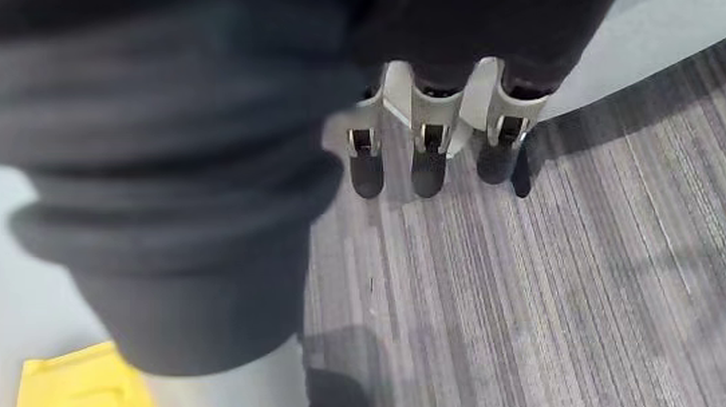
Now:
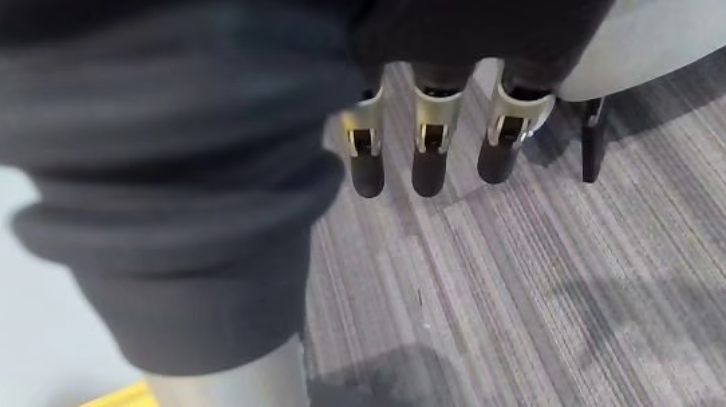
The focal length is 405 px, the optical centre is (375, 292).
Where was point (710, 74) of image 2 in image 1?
[652, 97]
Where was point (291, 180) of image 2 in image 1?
on the gripper
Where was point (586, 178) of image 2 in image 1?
[518, 193]
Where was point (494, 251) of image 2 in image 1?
[434, 253]
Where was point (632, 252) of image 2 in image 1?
[541, 270]
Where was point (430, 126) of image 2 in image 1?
on the gripper
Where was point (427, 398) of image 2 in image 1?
[363, 373]
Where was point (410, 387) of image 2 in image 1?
[352, 362]
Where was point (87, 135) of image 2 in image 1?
on the gripper
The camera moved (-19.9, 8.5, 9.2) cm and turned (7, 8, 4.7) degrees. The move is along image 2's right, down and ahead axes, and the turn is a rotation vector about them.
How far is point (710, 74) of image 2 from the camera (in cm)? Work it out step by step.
Match in image 1: (652, 97)
Lens distortion: small
With the camera's turn undone = (652, 97) rotated by (-7, -8, -4.7) degrees = (552, 150)
Shift in x = 552 − 710 = -158 px
Pixels from centre = 552 − 375 = 177 px
Depth = (focal length × move right − pixels from centre × move ahead) / shift = (405 × (-19.9) − 177 × 9.2) / (-158) = (-8059.5 − 1628.4) / (-158) = -9687.9 / (-158) = 61.3 cm
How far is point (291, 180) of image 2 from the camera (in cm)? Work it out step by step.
Match in image 1: it moves with the camera, so can't triangulate
Depth ≈ 5.0 cm
